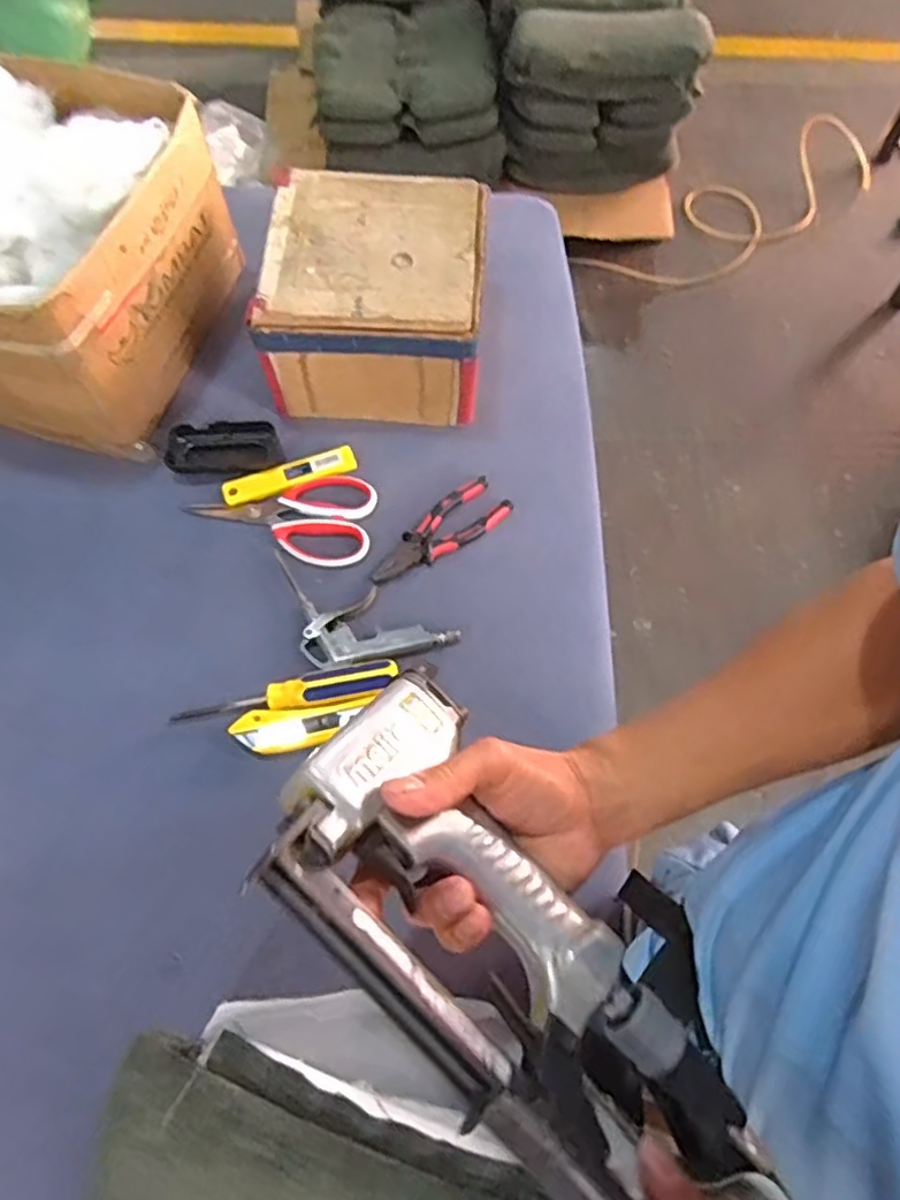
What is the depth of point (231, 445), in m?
0.713
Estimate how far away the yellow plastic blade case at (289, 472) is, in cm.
71.2
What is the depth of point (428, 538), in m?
0.681
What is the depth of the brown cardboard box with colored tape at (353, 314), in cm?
73.1
